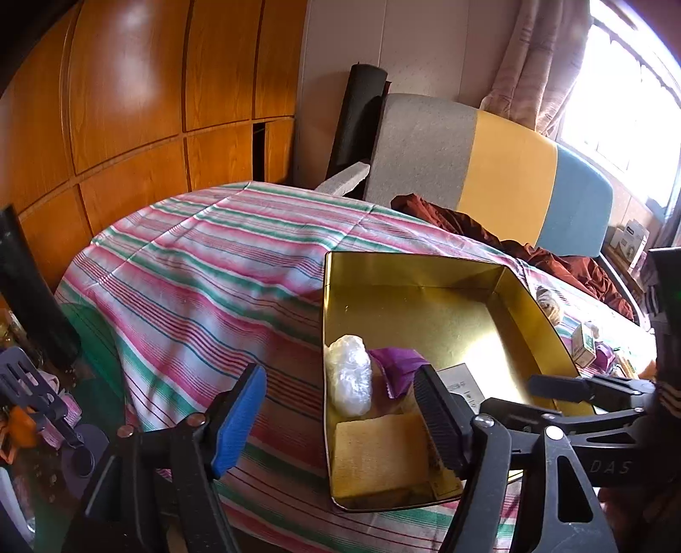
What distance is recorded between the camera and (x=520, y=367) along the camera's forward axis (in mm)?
259

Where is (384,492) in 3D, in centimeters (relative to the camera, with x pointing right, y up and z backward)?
(3.1, -13.1, -13.8)

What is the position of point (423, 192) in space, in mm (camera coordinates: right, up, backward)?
(332, 414, -934)

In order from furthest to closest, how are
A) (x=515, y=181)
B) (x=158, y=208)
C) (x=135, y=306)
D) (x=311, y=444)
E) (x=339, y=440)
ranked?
(x=515, y=181), (x=158, y=208), (x=135, y=306), (x=311, y=444), (x=339, y=440)

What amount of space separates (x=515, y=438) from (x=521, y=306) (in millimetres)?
310

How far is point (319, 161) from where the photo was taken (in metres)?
1.228

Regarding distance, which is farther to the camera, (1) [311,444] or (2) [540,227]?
(2) [540,227]

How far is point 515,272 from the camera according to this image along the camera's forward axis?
0.426 m

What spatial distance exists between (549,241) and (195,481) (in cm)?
122.1

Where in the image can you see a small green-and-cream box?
(583, 345)

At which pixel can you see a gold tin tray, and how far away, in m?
(409, 260), 0.330 m

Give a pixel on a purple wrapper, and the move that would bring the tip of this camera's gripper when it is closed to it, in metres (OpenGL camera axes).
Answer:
(398, 364), offset (0.053, -0.024, -0.090)

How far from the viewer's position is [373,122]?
3.083 feet

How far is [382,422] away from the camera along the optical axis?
0.171 m

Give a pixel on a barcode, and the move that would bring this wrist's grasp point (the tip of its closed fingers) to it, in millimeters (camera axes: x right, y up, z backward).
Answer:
(461, 385), offset (94, -32, -46)

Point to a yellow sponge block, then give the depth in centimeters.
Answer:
(379,455), 15.2 centimeters

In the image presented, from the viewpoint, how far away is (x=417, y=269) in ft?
1.114

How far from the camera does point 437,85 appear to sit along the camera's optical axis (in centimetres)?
84.8

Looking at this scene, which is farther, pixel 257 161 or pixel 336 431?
pixel 257 161

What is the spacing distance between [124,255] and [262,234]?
28.0cm

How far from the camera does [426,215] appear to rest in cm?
55.7

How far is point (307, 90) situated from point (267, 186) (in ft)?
2.910
